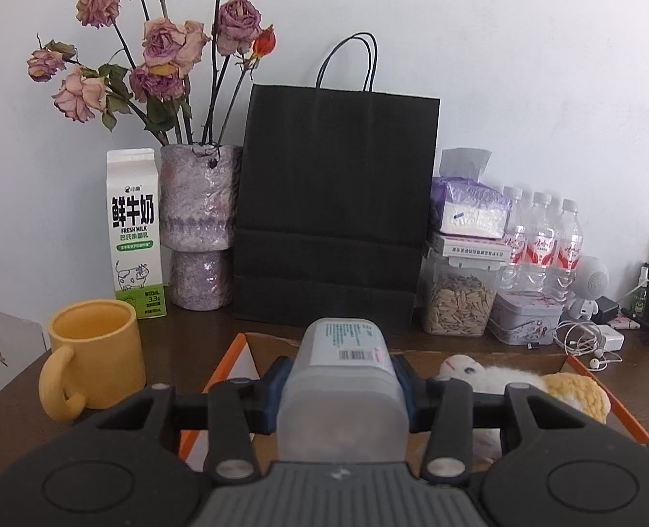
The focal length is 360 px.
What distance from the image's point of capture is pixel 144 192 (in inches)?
16.78

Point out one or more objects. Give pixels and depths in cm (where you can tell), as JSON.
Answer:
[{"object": "yellow mug", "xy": [95, 358], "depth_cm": 26.1}, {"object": "cardboard box", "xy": [247, 353], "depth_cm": 30.6}, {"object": "frosted tub", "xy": [341, 387]}]

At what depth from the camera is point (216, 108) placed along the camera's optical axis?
1.717 ft

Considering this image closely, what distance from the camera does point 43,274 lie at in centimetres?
63.7

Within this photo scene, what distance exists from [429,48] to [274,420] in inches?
23.47

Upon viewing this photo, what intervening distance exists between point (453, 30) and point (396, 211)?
34.8 centimetres

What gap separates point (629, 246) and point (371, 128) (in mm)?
614

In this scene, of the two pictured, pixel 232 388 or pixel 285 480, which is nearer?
pixel 285 480

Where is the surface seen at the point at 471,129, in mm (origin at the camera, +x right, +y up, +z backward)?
(240, 224, -532)

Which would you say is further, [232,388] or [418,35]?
[418,35]

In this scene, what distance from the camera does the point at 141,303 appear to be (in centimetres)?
45.7

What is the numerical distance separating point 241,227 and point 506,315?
1.318ft

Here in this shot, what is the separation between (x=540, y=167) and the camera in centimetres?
53.9

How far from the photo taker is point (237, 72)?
1.692ft

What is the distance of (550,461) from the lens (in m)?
0.05

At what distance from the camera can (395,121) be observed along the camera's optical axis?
0.44 meters

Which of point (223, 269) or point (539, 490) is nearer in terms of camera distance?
point (539, 490)

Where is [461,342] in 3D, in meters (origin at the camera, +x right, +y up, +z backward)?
(0.196, -0.113, -0.482)
